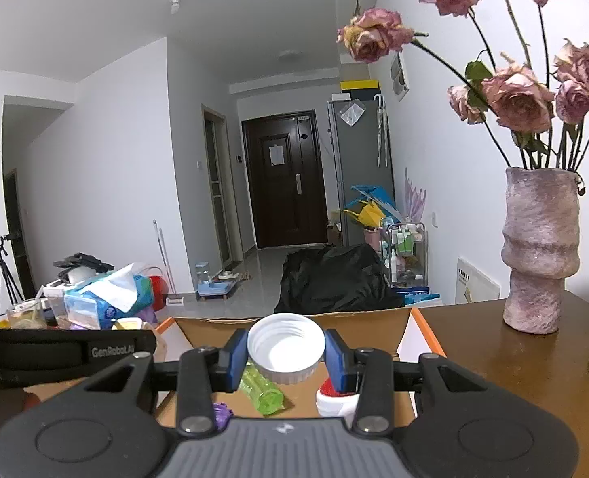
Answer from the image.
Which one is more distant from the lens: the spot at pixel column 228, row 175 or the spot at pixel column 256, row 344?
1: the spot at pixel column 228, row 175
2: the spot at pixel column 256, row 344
1
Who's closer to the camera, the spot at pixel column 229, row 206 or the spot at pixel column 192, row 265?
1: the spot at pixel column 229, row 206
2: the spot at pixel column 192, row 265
2
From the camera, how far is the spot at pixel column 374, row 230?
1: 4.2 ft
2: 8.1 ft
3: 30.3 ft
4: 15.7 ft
2
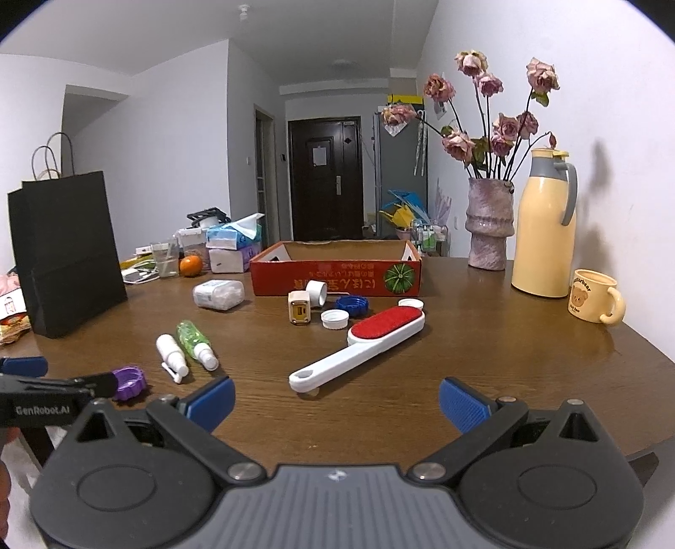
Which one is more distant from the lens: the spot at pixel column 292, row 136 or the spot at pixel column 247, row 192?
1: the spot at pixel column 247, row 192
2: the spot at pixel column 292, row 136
2
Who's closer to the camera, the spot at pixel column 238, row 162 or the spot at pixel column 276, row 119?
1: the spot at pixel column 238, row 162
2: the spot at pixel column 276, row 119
1
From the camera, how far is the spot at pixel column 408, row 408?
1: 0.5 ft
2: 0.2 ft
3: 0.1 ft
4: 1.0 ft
4
